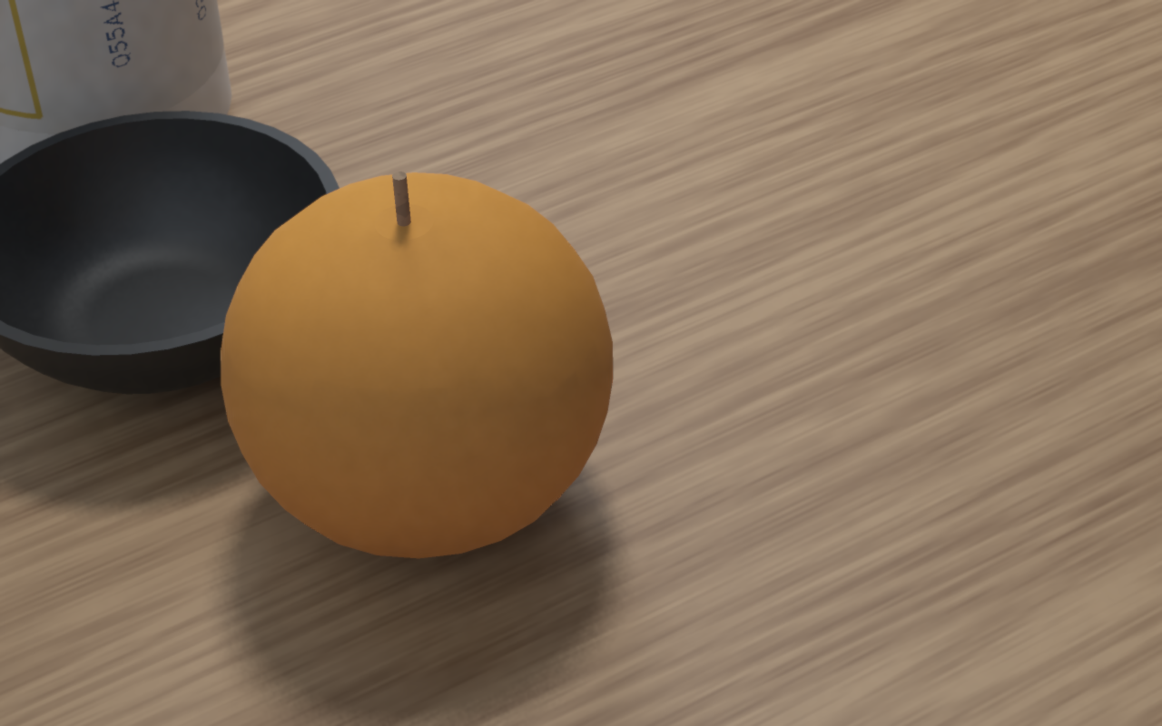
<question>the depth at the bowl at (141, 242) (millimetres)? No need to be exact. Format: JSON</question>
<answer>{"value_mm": 456}</answer>
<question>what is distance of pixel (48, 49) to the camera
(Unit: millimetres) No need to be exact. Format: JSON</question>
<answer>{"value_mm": 458}</answer>
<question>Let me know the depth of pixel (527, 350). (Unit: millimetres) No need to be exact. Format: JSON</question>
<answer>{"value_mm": 351}</answer>
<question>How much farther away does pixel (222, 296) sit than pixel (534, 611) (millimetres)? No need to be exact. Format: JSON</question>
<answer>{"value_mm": 66}</answer>
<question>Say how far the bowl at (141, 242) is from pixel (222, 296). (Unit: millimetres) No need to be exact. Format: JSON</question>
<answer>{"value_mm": 27}</answer>
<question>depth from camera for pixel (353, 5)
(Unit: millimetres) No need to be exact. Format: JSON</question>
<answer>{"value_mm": 542}</answer>
